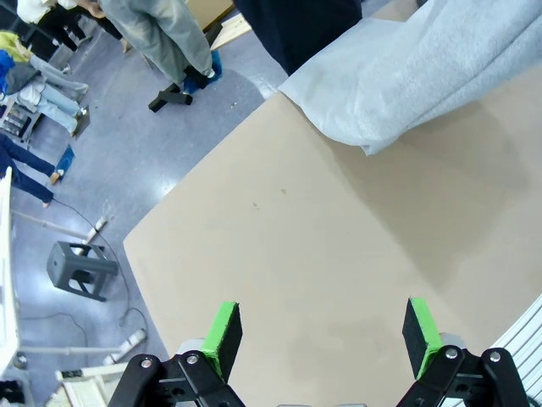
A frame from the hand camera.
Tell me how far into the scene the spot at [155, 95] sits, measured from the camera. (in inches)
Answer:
88.9 inches
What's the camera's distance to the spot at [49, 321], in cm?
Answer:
218.8 centimetres
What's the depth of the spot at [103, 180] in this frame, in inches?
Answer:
88.7 inches
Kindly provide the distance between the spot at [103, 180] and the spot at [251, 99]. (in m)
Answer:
1.402 metres
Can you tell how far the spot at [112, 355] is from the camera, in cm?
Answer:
167.6 centimetres
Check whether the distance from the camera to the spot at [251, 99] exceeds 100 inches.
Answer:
no
